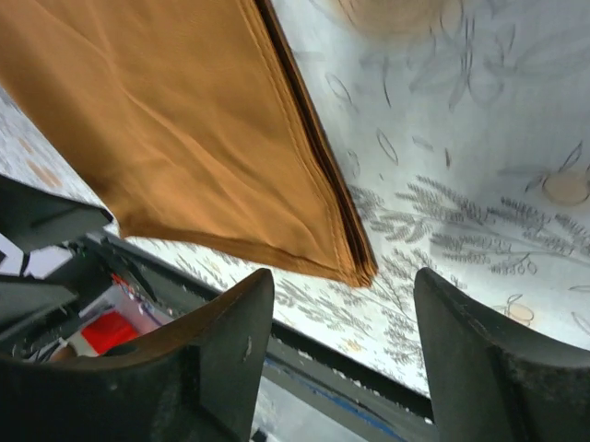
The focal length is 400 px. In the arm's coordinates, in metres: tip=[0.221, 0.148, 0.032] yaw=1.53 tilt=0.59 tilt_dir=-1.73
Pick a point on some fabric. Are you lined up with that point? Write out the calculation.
Fabric: at (156, 85)
Where the gripper would land: (380, 229)
Error right in the picture ≈ -0.116 m
Error up in the picture ≈ 0.034 m
Picture right, in the arm's axes = (cos(yaw), sin(yaw)) = (cos(1.53), sin(1.53)) = (0.041, 0.999)
Picture up, in the arm's axes = (-sin(yaw), cos(yaw)) = (-0.999, 0.041)
Move = error right × picture right + error up × picture up = -0.116 × (0.041, 0.999) + 0.034 × (-0.999, 0.041) = (-0.039, -0.114) m
Goal = tip + move = (0.221, 0.148) + (-0.039, -0.114) = (0.182, 0.034) m
Length of the move = √((-0.039)² + (-0.114)²) = 0.120 m
Lined up (within 0.02 m)? 0.120 ≥ 0.02, so no
